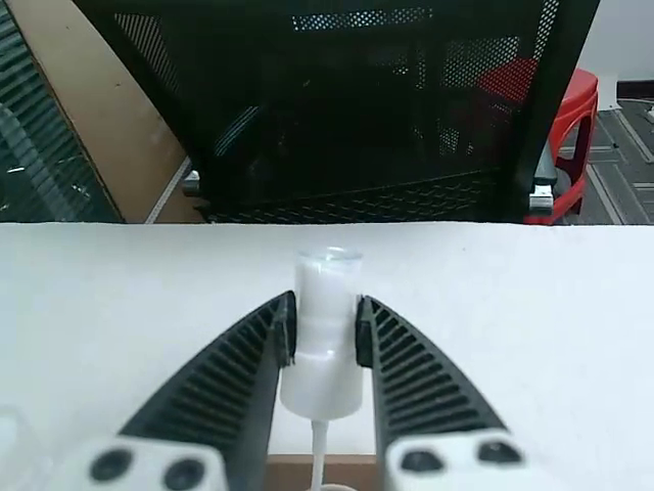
Which is closer: the surface at (325, 371), the surface at (352, 202)?
A: the surface at (352, 202)
B: the surface at (325, 371)
B
What's the as-the-crow-flies distance from the surface at (609, 174) to the surface at (246, 382)?
A: 4093 mm
B: 2790 mm
C: 1902 mm
D: 6003 mm
C
Distance of the surface at (421, 362) from the lens?
A: 181 mm
B: 106 mm
B
